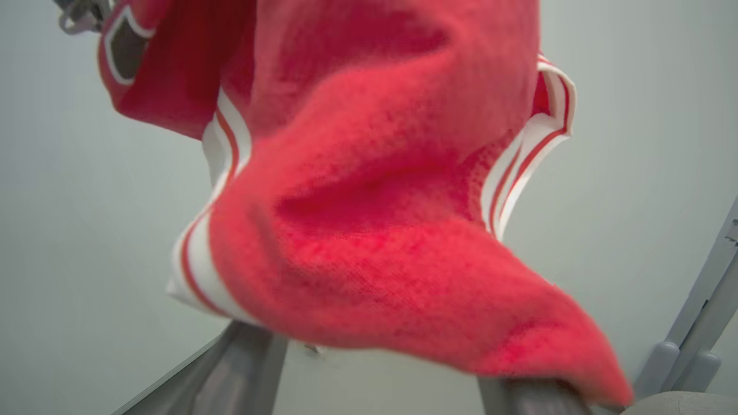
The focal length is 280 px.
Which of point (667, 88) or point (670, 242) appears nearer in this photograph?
point (667, 88)

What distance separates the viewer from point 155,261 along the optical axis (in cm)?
54.6

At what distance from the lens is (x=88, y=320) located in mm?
458

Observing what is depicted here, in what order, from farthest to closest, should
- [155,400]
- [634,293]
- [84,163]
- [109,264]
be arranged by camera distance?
[155,400] → [634,293] → [109,264] → [84,163]

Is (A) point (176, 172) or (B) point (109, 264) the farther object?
(A) point (176, 172)

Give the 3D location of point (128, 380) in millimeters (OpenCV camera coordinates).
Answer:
(-474, 345, 535)

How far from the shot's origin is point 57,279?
412 mm

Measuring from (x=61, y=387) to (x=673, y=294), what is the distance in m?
1.105

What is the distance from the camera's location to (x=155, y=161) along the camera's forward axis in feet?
1.670

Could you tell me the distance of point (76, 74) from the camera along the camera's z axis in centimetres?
41.7

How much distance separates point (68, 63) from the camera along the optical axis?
1.337 feet

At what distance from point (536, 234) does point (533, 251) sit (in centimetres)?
3.9

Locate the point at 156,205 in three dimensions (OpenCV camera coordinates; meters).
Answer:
(-0.400, -0.002, 0.525)

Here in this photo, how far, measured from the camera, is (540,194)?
569mm

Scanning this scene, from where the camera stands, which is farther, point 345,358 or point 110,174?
point 345,358

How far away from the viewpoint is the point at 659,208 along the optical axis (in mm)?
490

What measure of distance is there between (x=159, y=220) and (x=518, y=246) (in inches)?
29.02

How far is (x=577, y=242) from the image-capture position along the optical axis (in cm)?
56.3

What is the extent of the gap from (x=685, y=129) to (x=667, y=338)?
40.9cm

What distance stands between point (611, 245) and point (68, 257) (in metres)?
0.951

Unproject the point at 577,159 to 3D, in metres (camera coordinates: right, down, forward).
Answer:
(0.395, -0.089, 0.525)

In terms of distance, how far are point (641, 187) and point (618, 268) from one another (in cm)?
16.5

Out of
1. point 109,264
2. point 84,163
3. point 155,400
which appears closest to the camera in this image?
point 84,163
